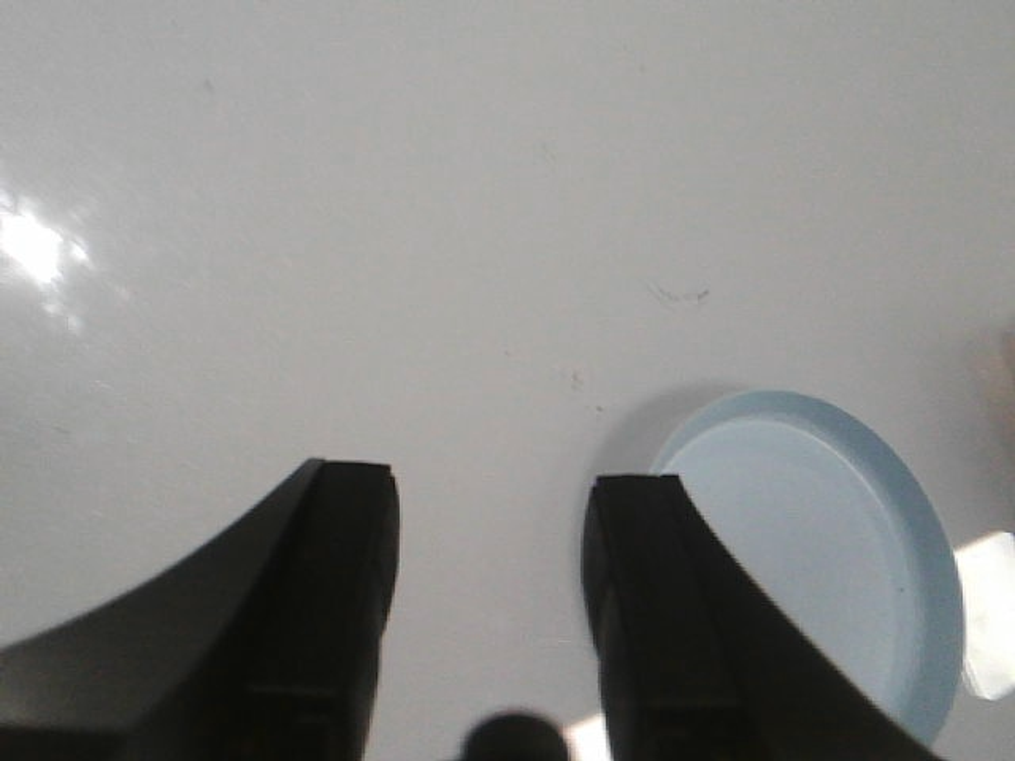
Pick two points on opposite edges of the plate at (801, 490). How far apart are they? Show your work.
Actual size ≈ 17.9 cm
Edge pixels: (717, 401), (960, 661)
Size in pixels = sqrt((960 - 717)^2 + (661 - 401)^2) = 356 px
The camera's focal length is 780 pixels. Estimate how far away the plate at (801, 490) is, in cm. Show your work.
Depth = focal length * actual size / size in pixels = 780 * 17.9 / 356 = 39.2 cm
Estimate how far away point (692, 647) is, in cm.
8.1
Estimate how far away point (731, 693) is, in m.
0.07
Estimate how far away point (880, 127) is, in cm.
49.9
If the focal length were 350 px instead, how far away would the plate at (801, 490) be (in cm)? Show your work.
Depth = focal length * actual size / size in pixels = 350 * 17.9 / 356 = 17.6 cm
